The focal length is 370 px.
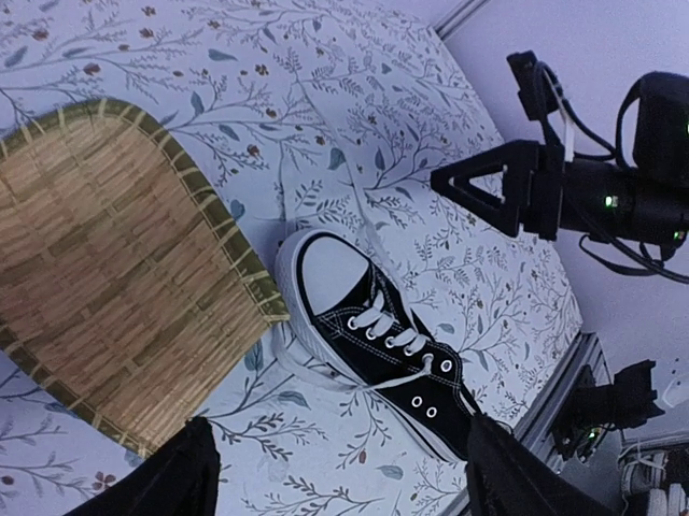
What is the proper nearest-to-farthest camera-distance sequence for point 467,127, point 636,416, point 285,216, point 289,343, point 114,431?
point 114,431 < point 289,343 < point 285,216 < point 636,416 < point 467,127

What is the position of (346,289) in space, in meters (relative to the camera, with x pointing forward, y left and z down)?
(0.256, -0.004, 0.026)

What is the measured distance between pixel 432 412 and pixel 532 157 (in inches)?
7.93

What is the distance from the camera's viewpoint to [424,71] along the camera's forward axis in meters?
0.56

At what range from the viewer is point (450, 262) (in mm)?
400

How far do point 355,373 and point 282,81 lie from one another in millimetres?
294

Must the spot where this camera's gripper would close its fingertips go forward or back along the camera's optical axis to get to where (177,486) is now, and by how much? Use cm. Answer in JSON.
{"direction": "back", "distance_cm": 2.6}

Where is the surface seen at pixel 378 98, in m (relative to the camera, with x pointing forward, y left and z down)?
(0.440, -0.048, -0.198)

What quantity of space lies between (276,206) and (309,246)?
6.3cm

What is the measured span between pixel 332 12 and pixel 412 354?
48.9cm

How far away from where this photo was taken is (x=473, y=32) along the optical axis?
0.67 metres

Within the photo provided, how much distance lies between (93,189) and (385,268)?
9.97 inches

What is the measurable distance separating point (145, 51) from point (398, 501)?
45.5 centimetres

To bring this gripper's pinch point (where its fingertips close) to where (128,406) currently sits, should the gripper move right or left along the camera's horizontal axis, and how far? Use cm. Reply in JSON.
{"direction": "left", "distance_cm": 11.3}

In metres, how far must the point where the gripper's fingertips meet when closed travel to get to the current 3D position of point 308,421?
0.17

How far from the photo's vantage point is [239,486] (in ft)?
0.65

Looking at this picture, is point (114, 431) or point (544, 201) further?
point (544, 201)

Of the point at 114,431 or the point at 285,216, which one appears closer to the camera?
the point at 114,431

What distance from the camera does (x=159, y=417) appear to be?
0.17 m

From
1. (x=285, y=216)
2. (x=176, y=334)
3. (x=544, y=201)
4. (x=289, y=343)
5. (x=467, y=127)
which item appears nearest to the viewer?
(x=176, y=334)

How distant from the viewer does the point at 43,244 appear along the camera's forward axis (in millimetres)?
175

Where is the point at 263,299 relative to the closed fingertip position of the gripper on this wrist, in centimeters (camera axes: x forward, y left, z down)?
(13.3, 4.9, -2.2)

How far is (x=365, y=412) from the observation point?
0.27 m

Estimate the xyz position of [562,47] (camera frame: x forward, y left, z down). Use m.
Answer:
(0.540, -0.424, -0.393)

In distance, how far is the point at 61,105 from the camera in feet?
0.69

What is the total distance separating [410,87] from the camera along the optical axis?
1.651 feet

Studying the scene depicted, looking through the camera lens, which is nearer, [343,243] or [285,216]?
[343,243]
